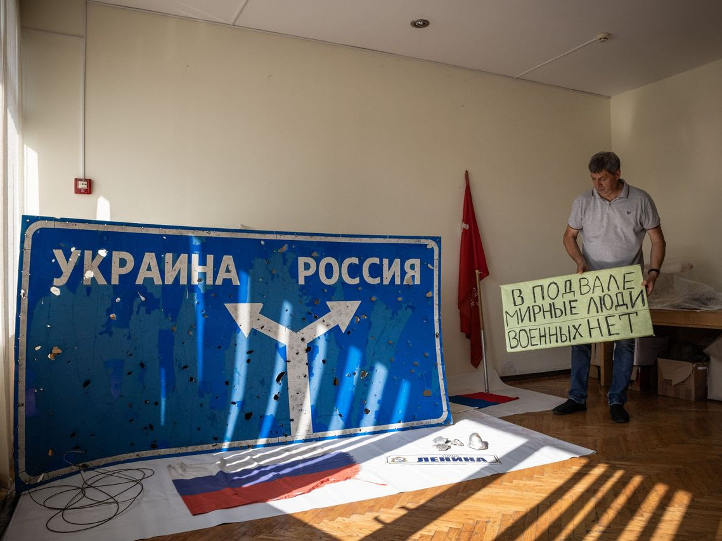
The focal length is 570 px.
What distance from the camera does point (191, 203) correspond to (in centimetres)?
365

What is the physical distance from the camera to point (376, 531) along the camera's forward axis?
6.33ft

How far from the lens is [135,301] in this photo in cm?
271

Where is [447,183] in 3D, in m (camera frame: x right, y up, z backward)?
(0.70, 0.70, -4.57)

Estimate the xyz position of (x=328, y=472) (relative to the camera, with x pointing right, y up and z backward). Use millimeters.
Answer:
(-143, -882, -2497)

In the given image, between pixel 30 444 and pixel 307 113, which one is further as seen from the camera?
pixel 307 113

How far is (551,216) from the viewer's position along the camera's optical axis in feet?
16.7

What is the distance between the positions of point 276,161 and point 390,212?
0.94 metres

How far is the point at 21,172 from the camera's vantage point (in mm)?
3109

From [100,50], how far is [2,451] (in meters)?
2.30

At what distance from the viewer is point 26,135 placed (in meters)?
3.24

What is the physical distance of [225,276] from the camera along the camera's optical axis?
9.54 ft

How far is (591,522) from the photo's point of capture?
1989mm

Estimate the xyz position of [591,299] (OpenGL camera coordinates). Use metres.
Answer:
(1.29, -0.16, -3.16)

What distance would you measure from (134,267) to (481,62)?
10.5ft

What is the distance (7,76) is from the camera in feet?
8.26

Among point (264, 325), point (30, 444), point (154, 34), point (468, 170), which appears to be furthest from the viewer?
point (468, 170)

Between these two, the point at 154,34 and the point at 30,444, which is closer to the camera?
the point at 30,444

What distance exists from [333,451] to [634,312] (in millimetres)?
1762

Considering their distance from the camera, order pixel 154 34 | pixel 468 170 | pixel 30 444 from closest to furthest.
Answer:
1. pixel 30 444
2. pixel 154 34
3. pixel 468 170

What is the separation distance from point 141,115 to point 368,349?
2006 mm

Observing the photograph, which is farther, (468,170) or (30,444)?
(468,170)

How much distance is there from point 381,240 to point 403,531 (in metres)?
1.73
